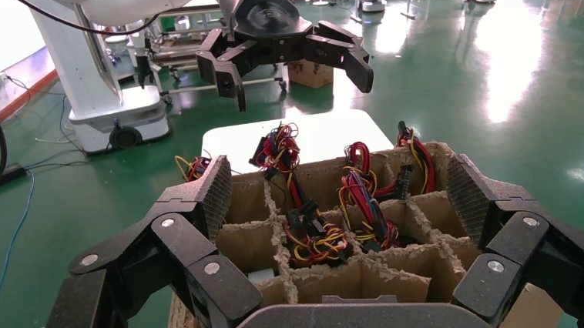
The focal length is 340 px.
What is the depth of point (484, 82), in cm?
339.3
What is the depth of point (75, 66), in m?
2.115
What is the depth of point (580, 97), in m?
3.043
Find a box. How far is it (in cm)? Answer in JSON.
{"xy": [311, 74], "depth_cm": 334.8}
